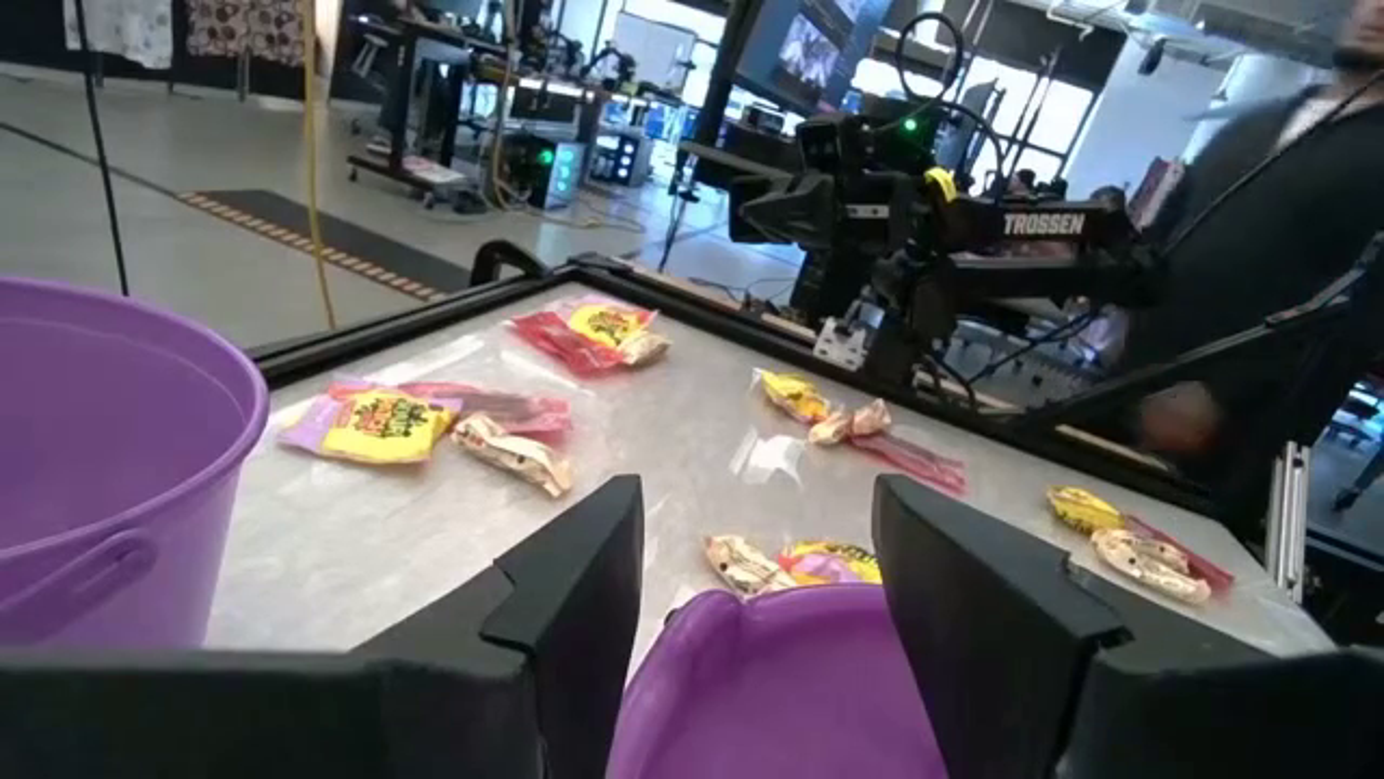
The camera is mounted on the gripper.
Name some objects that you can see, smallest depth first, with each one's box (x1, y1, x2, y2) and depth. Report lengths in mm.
purple bucket: [0, 279, 268, 649]; 227 mm
crumpled snack wrapper: [705, 534, 798, 597]; 377 mm
crumpled snack wrapper: [277, 383, 463, 465]; 395 mm
crumpled snack wrapper: [452, 413, 573, 498]; 413 mm
pink candy package: [398, 383, 573, 437]; 471 mm
crumpled snack wrapper: [1092, 530, 1211, 604]; 523 mm
yellow candy bag: [1047, 487, 1124, 534]; 580 mm
pink candy package: [510, 312, 623, 377]; 611 mm
crumpled snack wrapper: [809, 398, 891, 446]; 618 mm
crumpled snack wrapper: [757, 370, 833, 424]; 631 mm
yellow candy bag: [567, 303, 653, 348]; 662 mm
computer monitor: [737, 0, 889, 117]; 1494 mm

